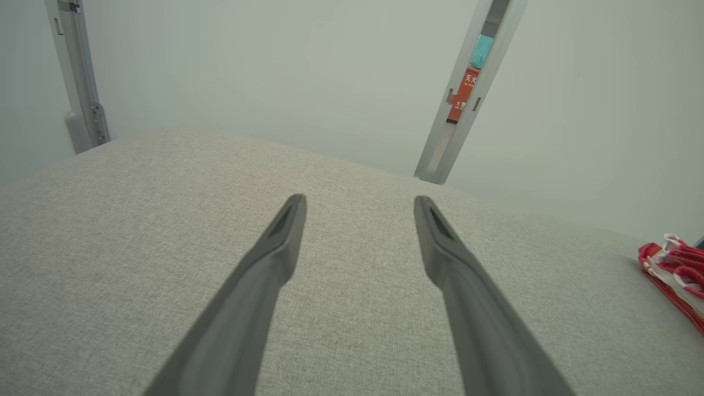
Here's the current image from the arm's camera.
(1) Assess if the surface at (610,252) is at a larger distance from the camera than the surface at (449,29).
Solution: No
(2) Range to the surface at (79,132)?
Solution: 67.9 cm
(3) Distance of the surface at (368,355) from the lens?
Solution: 19.6 cm
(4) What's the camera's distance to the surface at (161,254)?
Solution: 23.0 cm
